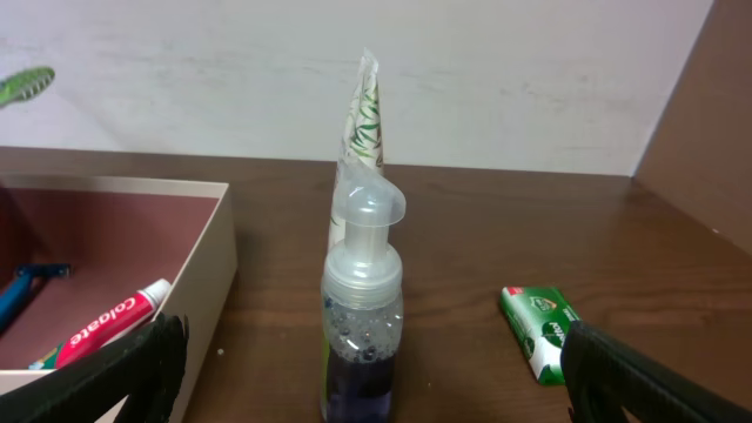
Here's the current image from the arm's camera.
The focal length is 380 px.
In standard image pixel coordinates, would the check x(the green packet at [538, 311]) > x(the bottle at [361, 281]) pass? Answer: yes
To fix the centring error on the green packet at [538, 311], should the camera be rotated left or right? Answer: right
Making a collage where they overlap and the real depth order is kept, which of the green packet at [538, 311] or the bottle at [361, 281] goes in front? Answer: the bottle
